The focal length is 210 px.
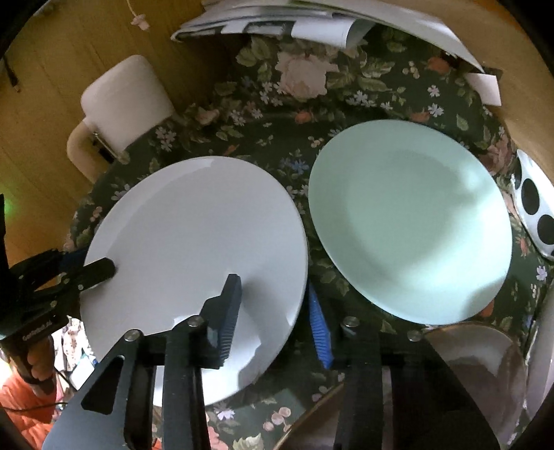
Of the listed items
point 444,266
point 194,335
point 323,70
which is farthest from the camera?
point 323,70

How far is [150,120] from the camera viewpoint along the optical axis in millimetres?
160

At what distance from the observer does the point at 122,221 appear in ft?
0.57

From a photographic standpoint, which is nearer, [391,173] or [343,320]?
[343,320]

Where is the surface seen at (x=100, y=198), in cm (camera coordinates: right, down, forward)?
(-16.6, -3.1, 16.0)

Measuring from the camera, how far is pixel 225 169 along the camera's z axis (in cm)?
16.4

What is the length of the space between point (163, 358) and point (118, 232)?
160 mm

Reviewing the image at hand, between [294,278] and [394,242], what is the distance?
79 mm

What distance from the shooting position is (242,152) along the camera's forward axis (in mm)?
202

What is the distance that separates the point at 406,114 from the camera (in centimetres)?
14.9

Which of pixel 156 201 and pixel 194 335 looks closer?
pixel 194 335

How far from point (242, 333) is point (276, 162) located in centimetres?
14.3

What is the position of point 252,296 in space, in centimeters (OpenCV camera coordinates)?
(-1.0, 3.8, 11.7)

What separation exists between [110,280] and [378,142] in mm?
274

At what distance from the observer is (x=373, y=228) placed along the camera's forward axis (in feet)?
0.46

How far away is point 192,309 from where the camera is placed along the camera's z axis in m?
0.13

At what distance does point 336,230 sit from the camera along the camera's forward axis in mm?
136
